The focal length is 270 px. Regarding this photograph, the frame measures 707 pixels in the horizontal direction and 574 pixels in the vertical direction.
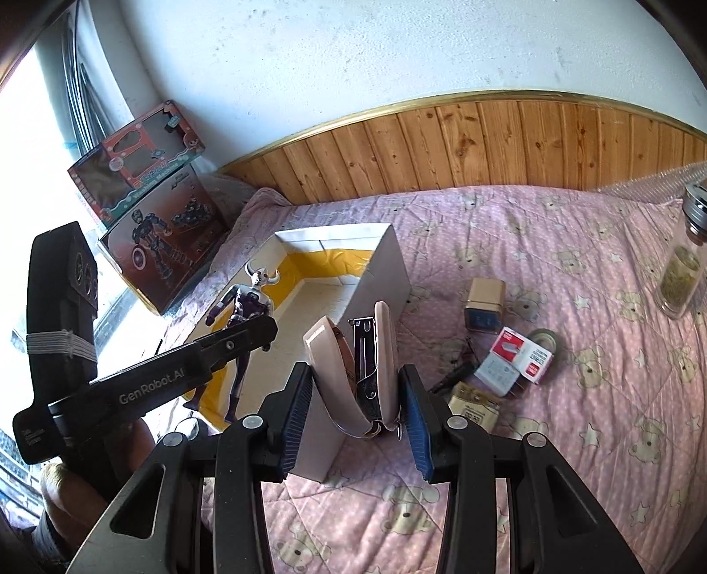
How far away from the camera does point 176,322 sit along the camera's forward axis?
0.632 metres

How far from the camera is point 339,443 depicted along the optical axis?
26.8 centimetres

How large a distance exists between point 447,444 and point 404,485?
0.696 ft

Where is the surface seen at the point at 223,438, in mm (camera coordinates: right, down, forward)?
(-39, 45, 66)

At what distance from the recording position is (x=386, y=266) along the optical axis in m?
0.333

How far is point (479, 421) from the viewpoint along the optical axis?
0.714ft

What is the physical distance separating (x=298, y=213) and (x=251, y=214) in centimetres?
16.7

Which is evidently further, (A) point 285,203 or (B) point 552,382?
(A) point 285,203

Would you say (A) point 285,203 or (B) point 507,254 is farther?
(A) point 285,203

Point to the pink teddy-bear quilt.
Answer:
(577,443)

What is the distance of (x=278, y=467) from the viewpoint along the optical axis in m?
0.063

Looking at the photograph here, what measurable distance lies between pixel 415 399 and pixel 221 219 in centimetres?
105.1

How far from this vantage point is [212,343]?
13.0 centimetres

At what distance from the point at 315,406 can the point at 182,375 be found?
15.3cm

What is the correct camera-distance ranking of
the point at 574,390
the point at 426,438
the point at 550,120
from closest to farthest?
the point at 426,438, the point at 574,390, the point at 550,120

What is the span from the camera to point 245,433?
0.229ft

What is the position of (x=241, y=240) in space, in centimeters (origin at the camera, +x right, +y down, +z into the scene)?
(-34.5, -14.5, 79.5)

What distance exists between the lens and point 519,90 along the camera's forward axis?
1.201 feet

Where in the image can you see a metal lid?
[697, 210]
